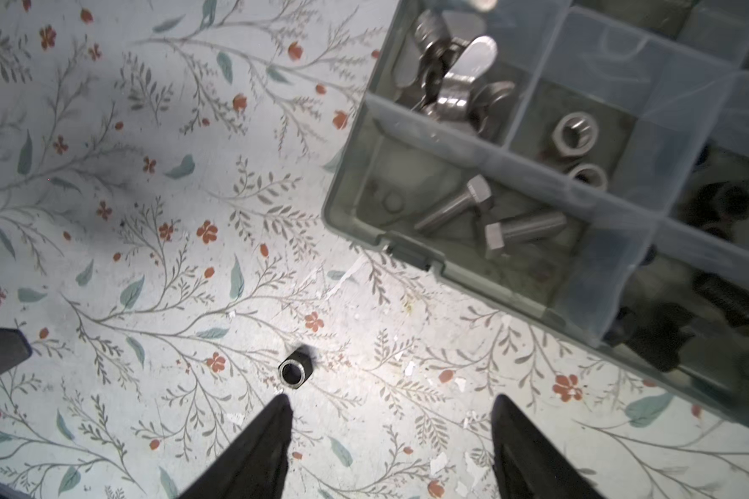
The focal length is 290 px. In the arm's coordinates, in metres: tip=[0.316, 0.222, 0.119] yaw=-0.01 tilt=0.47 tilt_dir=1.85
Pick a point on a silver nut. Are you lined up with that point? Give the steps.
Silver nut: pixel (574, 134)
Where the gripper would land: (411, 319)
Gap right in the picture ≈ 0.104 m
Gap up in the picture ≈ 0.114 m
Picture right, in the arm's axes = (cos(yaw), sin(yaw)) = (cos(-0.01), sin(-0.01)) = (1.000, -0.010)
Picture up, in the arm's axes = (-sin(yaw), cos(yaw)) = (0.010, 1.000)
Move = gap right × picture right + gap up × picture up = 0.104 × (1.000, -0.010) + 0.114 × (0.010, 1.000) = (0.105, 0.113) m
Target = tip + move = (0.316, 0.222) + (0.105, 0.113) = (0.421, 0.335) m
Length of the move = √(0.105² + 0.113²) = 0.154 m
Lined up (within 0.02 m)? 0.154 ≥ 0.02, so no
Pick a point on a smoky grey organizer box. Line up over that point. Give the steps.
Smoky grey organizer box: pixel (673, 92)
Where the gripper would land: (411, 319)
Gap right in the picture ≈ 0.135 m
Gap up in the picture ≈ 0.120 m
Picture right, in the arm's axes = (cos(yaw), sin(yaw)) = (cos(-0.01), sin(-0.01)) = (1.000, -0.010)
Picture up, in the arm's axes = (-sin(yaw), cos(yaw)) = (0.010, 1.000)
Move = gap right × picture right + gap up × picture up = 0.135 × (1.000, -0.010) + 0.120 × (0.010, 1.000) = (0.136, 0.119) m
Target = tip + move = (0.316, 0.222) + (0.136, 0.119) = (0.452, 0.341) m
Length of the move = √(0.136² + 0.119²) = 0.181 m
Lined up already (within 0.02 m)? 0.181 ≥ 0.02, so no
